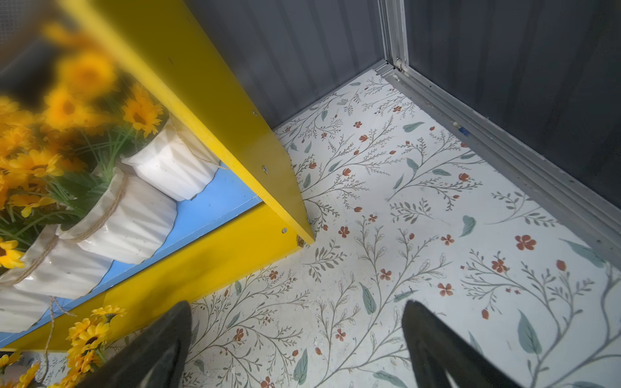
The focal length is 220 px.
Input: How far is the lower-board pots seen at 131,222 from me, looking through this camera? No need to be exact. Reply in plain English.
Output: Estimated at 24 centimeters.
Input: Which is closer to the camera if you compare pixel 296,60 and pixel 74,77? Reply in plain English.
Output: Looks like pixel 74,77.
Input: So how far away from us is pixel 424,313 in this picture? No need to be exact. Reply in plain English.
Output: 8 centimeters or so.
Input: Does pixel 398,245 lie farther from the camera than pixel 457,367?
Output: Yes.
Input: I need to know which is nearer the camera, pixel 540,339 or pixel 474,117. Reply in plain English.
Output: That's pixel 540,339.
